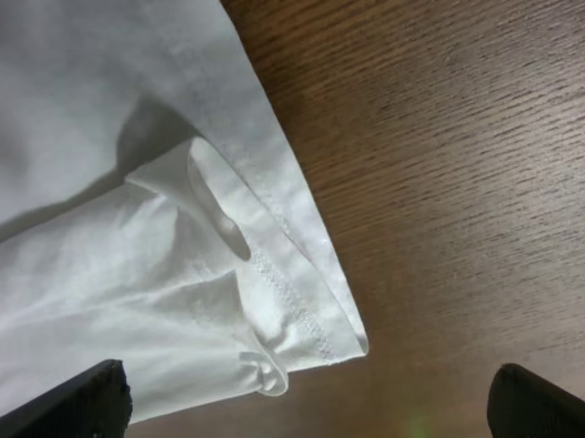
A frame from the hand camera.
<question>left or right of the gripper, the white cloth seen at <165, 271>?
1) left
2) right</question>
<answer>1)</answer>
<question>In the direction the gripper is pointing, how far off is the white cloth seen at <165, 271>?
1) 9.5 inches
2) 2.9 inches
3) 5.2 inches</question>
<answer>2)</answer>
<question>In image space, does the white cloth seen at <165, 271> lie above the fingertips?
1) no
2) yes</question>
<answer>2)</answer>
